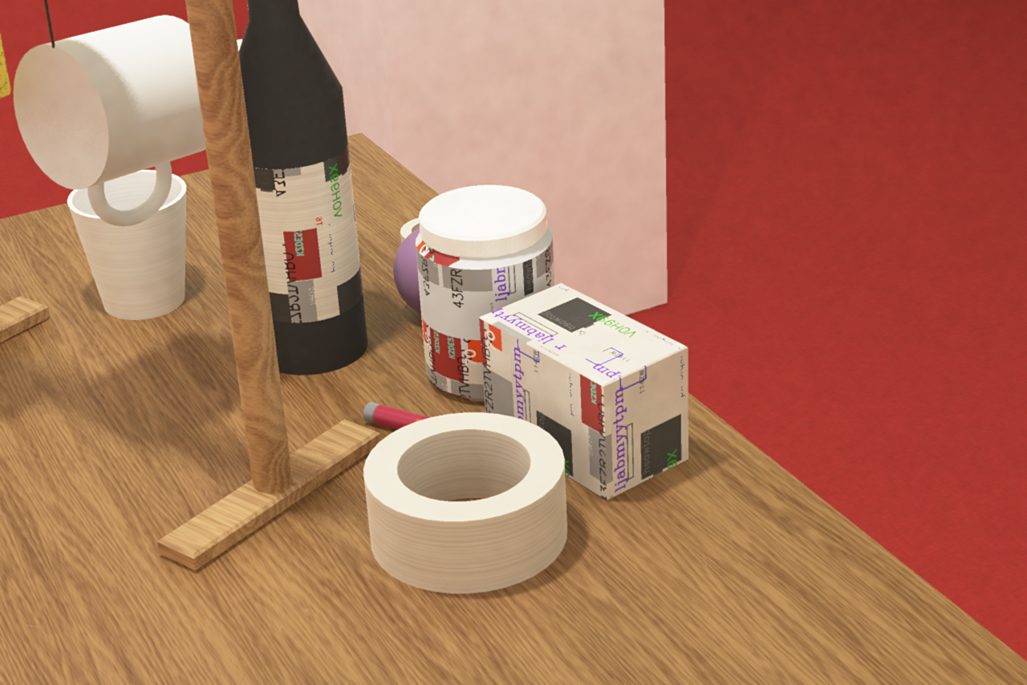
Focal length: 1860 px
depth from camera for the box at (589, 386) -> 1072 mm
depth from camera for the mug at (111, 109) -> 1060 mm
depth from camera for the jar at (476, 273) -> 1155 mm
